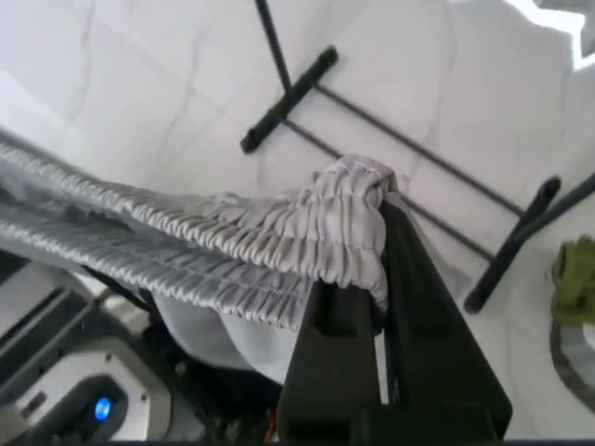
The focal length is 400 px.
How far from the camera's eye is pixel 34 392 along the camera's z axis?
44.4 centimetres

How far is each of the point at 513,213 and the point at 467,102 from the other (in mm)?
349

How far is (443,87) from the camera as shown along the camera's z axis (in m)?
1.126

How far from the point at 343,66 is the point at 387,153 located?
32.3 cm

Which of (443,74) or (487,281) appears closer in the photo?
(487,281)

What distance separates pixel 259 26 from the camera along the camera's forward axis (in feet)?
4.295

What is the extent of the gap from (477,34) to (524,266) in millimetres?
718

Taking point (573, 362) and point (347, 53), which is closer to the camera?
point (573, 362)

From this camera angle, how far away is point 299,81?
3.821 ft

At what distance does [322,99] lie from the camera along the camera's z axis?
1.179m

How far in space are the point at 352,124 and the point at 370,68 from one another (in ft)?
0.649

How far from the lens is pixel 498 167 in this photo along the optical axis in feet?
3.351

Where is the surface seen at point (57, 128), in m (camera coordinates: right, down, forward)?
(-0.734, -0.292, 1.296)

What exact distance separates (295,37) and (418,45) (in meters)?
0.382

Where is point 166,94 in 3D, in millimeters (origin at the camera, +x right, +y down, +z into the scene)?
(-400, -395, 1276)

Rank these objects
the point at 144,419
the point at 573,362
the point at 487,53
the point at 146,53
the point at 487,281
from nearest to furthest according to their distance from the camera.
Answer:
the point at 144,419 → the point at 573,362 → the point at 487,281 → the point at 487,53 → the point at 146,53

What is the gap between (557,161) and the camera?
1.001 meters

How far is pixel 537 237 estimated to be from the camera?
0.945 meters

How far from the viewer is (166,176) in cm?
118.0

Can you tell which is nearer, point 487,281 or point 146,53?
point 487,281

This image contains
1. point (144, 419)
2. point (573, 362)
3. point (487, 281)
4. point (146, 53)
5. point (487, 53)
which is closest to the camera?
point (144, 419)

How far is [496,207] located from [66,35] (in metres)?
1.488

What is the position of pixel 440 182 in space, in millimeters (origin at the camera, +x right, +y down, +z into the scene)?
(379, -106, 1035)
